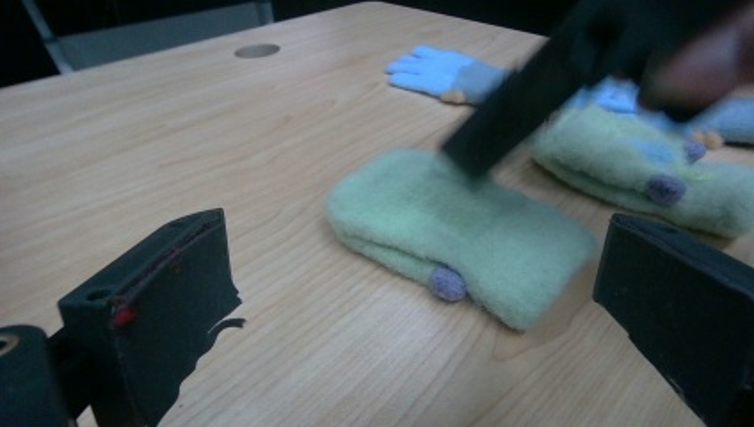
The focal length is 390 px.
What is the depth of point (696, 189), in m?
0.192
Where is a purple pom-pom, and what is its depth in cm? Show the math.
Position in the image: (447, 280)
Edges: (431, 284), (465, 284)
Apparent size = 465 - 431 = 34 px
Actual size ≈ 1.4 cm
Distance from the camera = focal length × actual size / apparent size = 390 × 1.4 / 34 = 16.1 cm
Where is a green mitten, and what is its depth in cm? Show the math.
Position in the image: (456, 235)
Edges: (341, 181), (564, 284)
Apparent size = √((564 - 341)² + (284 - 181)²) = 246 px
Actual size ≈ 10.7 cm
Distance from the camera = focal length × actual size / apparent size = 390 × 10.7 / 246 = 17.0 cm
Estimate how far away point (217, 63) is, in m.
0.403
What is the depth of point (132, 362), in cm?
5.9
